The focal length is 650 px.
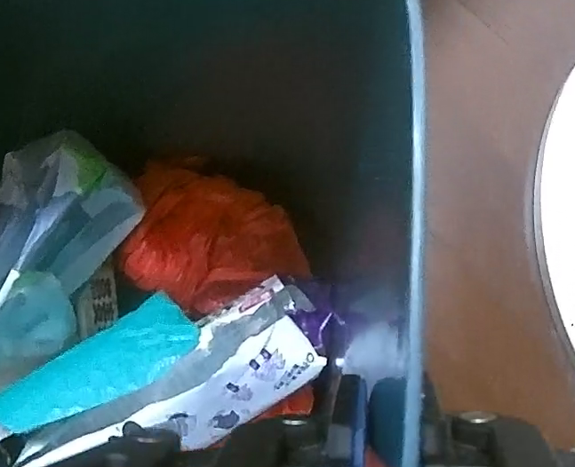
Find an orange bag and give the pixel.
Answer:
[216,224]

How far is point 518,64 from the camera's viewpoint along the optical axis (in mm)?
358

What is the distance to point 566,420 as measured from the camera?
310 mm

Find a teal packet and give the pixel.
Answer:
(100, 370)

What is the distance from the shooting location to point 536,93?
35.5 centimetres

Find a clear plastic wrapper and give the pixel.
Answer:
(38, 224)

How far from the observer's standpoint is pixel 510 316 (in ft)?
1.06

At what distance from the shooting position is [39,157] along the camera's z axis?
0.771 ft

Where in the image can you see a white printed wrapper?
[243, 383]

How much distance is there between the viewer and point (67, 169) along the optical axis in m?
0.23

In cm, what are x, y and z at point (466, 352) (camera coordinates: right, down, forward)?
(8.7, 5.9, 31.8)

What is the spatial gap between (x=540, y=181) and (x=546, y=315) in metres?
0.07

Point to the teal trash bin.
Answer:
(411, 126)

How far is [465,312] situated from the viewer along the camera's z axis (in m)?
0.32

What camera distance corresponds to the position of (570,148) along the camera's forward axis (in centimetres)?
34.0

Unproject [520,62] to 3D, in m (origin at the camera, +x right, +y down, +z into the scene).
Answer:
(0.131, -0.099, 0.358)
